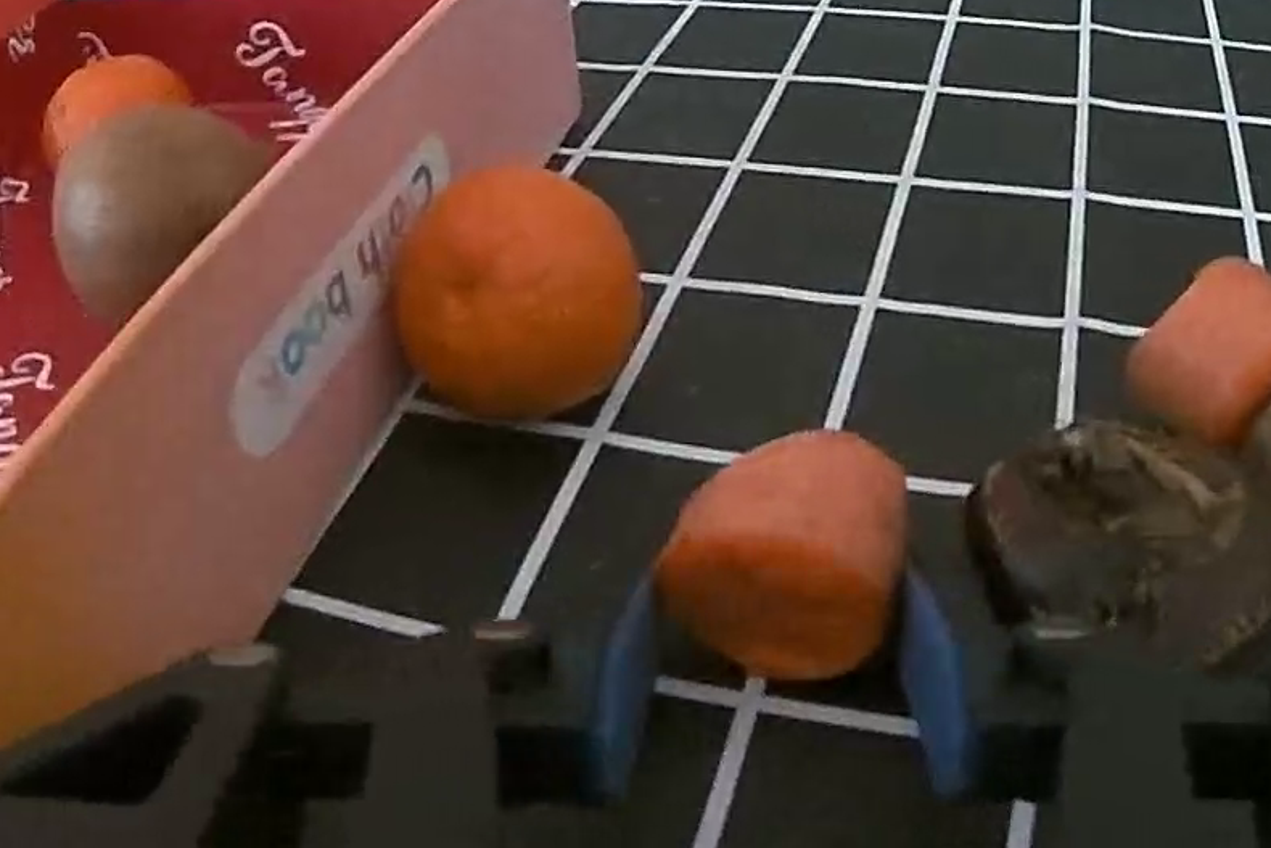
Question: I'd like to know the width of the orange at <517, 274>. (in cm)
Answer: 4.2 cm.

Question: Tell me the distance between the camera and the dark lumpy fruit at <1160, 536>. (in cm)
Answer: 14.7 cm.

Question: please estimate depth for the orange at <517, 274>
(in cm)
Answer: 18.9 cm.

